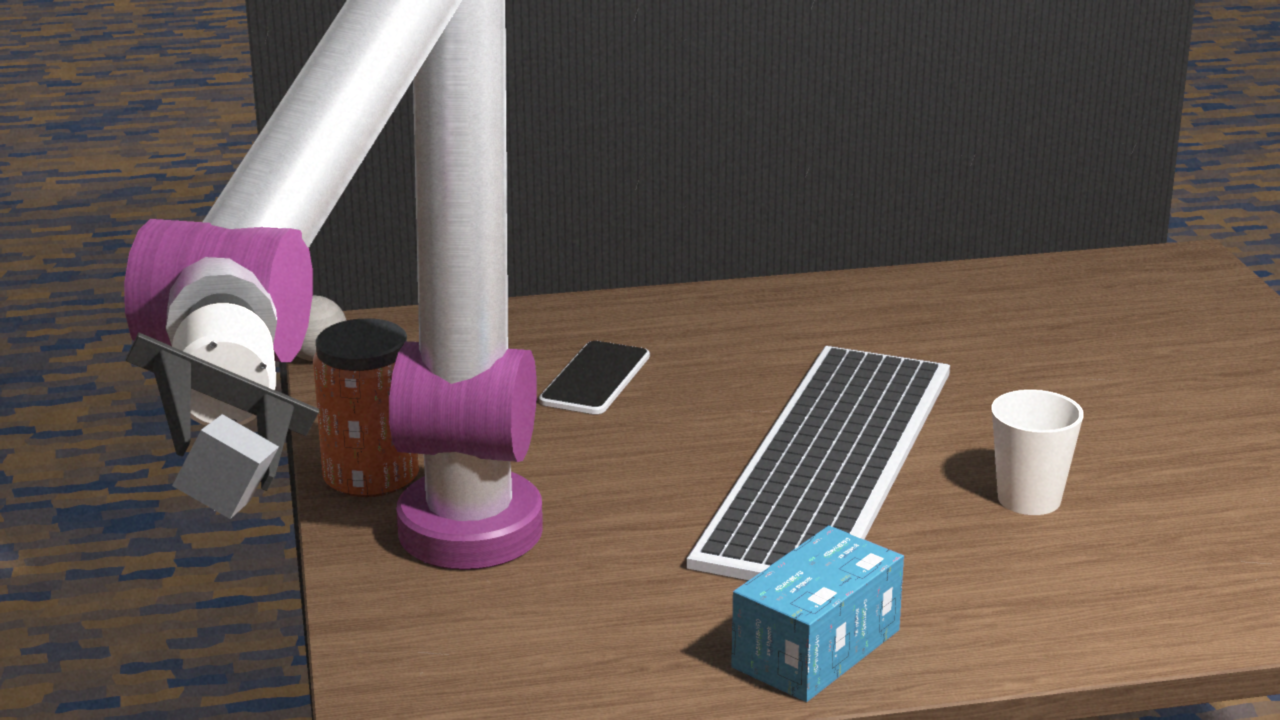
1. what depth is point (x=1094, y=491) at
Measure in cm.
Approximately 187 cm
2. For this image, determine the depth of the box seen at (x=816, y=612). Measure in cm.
Approximately 156 cm
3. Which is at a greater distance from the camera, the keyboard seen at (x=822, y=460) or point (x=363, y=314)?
Point (x=363, y=314)
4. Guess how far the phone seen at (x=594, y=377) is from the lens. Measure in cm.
Approximately 206 cm
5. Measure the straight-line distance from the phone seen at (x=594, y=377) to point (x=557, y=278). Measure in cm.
Approximately 38 cm
